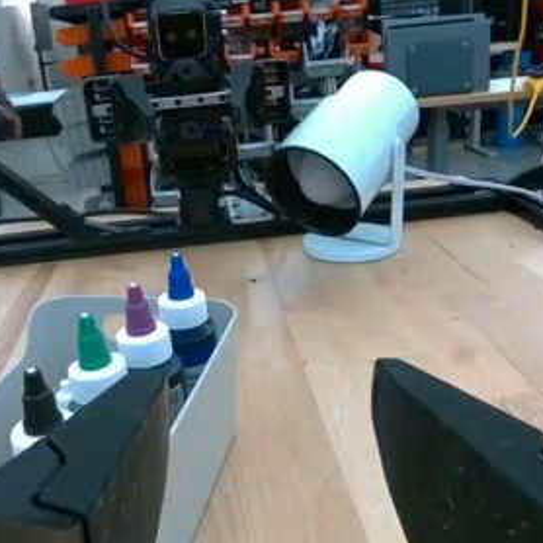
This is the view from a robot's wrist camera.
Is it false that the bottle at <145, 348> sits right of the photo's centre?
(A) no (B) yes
B
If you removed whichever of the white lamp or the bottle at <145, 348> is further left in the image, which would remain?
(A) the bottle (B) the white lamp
B
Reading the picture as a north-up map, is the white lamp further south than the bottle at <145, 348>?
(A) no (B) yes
A
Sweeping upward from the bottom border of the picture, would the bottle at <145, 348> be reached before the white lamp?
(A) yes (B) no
A
